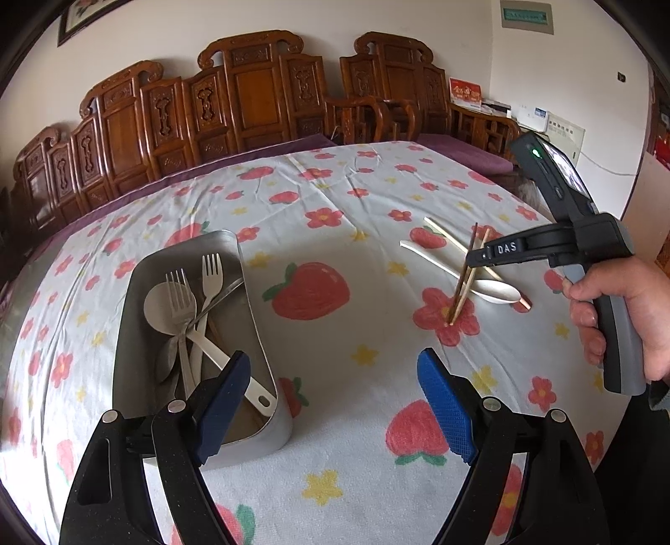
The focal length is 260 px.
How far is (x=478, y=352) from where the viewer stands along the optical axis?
7.76 inches

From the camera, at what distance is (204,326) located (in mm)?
213

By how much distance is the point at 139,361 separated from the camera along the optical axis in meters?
0.167

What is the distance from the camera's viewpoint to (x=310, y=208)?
0.373 metres

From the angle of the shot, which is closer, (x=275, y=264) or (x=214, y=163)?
(x=275, y=264)

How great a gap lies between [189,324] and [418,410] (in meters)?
0.206

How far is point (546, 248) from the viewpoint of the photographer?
0.424 feet

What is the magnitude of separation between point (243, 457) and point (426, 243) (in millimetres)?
296

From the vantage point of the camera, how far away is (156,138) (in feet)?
2.814

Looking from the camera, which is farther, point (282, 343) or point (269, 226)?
point (269, 226)

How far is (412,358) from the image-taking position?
7.83 inches

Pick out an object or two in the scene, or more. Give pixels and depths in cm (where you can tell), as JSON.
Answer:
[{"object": "metal tray", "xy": [255, 319]}, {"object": "flowered tablecloth", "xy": [326, 197], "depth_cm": 39.9}]

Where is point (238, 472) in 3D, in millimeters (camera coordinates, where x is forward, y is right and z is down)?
(135, -67, 130)

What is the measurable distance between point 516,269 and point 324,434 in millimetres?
293

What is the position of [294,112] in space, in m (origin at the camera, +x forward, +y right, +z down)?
(1.037, -0.196, -0.837)

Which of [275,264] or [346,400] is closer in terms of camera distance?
[346,400]

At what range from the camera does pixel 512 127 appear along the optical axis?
2.862ft

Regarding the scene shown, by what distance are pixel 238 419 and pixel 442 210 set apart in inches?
15.21
